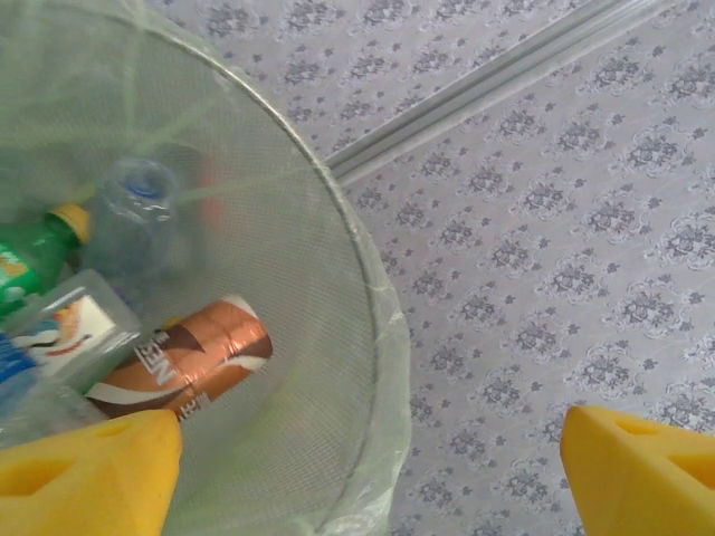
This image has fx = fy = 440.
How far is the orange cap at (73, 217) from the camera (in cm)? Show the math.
True size ≈ 2.6 cm
Edge pixels: (62, 206), (88, 232)
Apparent size = sqrt((88 - 62)^2 + (232 - 206)^2) = 37 px
Distance = focal length * true size / apparent size = 440 * 2.6 / 37 = 30.9 cm
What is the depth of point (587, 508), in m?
0.08
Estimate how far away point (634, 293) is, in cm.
50.2
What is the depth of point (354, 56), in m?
0.56
